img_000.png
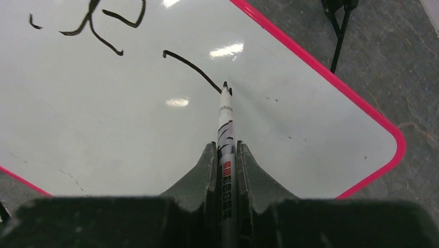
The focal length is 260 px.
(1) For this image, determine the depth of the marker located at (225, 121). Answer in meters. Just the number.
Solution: 0.150
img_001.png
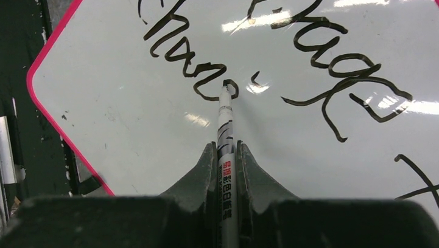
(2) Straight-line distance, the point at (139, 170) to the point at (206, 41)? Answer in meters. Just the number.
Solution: 0.133
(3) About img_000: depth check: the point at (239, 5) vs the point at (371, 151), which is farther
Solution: point at (371, 151)
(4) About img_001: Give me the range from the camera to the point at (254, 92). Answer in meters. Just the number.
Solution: 0.184
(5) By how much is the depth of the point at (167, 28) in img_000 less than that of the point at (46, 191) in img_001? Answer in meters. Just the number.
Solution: 0.098
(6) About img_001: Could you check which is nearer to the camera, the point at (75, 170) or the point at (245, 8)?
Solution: point at (245, 8)
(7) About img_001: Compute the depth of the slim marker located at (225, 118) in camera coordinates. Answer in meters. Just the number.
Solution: 0.154
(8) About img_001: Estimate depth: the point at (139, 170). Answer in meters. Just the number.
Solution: 0.245
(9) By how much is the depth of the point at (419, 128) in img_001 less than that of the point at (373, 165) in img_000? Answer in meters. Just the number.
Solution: 0.048
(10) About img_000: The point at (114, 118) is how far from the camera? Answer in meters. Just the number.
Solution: 0.233
